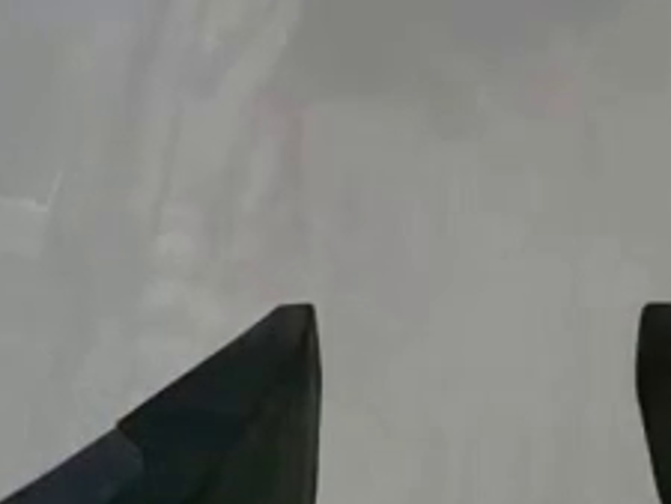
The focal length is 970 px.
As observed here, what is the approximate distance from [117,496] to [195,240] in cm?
27.2

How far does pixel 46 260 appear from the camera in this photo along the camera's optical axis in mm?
327

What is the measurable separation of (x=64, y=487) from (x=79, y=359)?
254 mm

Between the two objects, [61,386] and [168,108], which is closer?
[61,386]

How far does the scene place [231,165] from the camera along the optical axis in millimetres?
350

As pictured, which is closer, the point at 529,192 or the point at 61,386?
the point at 61,386

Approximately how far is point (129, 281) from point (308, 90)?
10.1 centimetres

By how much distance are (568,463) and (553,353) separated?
0.124 feet

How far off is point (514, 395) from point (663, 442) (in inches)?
9.08

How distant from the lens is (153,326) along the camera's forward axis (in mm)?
322

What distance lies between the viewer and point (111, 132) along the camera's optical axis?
35.1 centimetres

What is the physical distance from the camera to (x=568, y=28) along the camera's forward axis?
0.396m

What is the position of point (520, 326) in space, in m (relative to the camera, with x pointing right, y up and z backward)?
(0.065, -0.026, -0.336)

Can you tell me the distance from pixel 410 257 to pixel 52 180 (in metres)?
0.127

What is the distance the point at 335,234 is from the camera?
344 millimetres

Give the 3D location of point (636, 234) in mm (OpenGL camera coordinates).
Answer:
(113, 7, -356)

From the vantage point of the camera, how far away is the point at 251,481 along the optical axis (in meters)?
0.077

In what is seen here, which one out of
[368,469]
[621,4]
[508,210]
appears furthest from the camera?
[621,4]

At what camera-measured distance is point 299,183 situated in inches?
13.80

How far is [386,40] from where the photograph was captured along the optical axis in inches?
15.07

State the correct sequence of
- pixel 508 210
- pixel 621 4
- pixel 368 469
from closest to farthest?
pixel 368 469 → pixel 508 210 → pixel 621 4

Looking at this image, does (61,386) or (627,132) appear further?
(627,132)

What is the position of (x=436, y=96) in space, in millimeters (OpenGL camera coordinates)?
(40, 61, -374)
